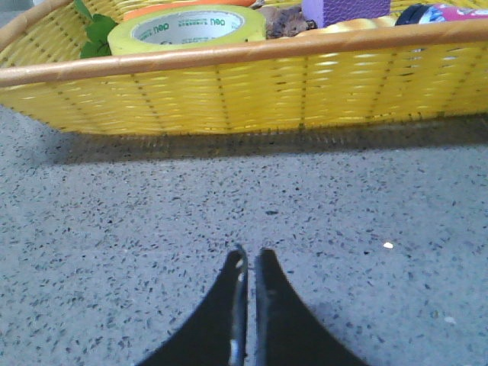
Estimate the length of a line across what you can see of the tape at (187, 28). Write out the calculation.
Physical size ≈ 11.3 cm
Edges: (107, 36), (265, 18)
Apparent size = sqrt((265 - 107)^2 + (36 - 18)^2) = 159 px
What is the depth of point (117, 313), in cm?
15.7
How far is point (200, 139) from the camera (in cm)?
25.7
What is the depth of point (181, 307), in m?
0.156
